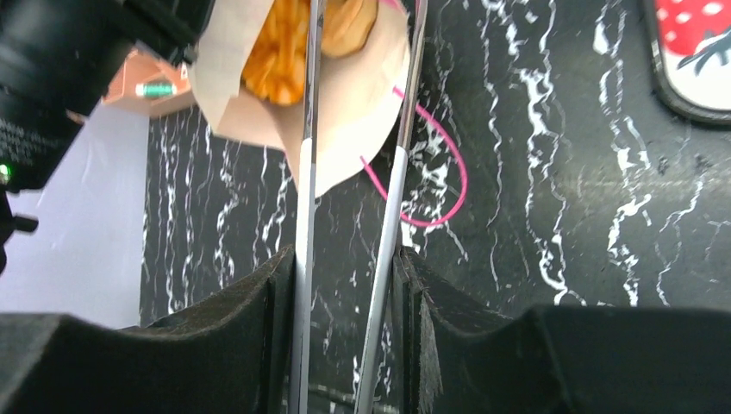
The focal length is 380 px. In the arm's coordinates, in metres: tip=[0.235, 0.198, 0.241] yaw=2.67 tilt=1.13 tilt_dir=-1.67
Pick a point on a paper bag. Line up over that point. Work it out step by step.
Paper bag: pixel (361, 77)
Spot straight below the gripper: (506, 254)
Offset right in the picture ~ -0.121 m
Offset up in the picture ~ 0.182 m
Picture right, in the arm's axes = (cos(yaw), sin(yaw)) = (cos(2.67), sin(2.67)) = (-0.891, 0.454)
Picture up, in the arm's axes = (-sin(yaw), cos(yaw)) = (-0.454, -0.891)
Move = offset right * picture right + offset up * picture up = -0.121 * (-0.891, 0.454) + 0.182 * (-0.454, -0.891) = (0.025, -0.217) m
New position = tip + move = (0.235, 0.198) + (0.025, -0.217) = (0.260, -0.019) m
Distance to move = sqrt(0.025**2 + (-0.217)**2) = 0.218 m
Lined up already (within 0.02 m)? 0.218 >= 0.02, so no
